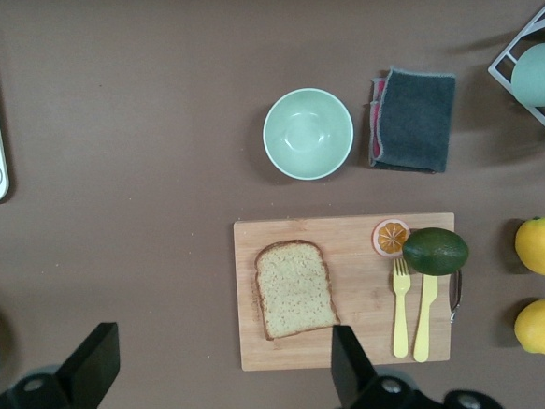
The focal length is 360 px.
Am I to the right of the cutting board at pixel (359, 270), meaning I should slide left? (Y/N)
N

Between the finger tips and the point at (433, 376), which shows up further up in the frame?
The finger tips are further up in the frame.

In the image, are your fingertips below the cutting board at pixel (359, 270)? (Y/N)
Y.

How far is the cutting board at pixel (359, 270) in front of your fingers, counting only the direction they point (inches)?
The cutting board at pixel (359, 270) is 14.6 inches ahead.

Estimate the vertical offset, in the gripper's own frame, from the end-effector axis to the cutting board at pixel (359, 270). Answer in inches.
The up/down offset of the cutting board at pixel (359, 270) from the tool axis, in the gripper frame, is 3.5 inches down.

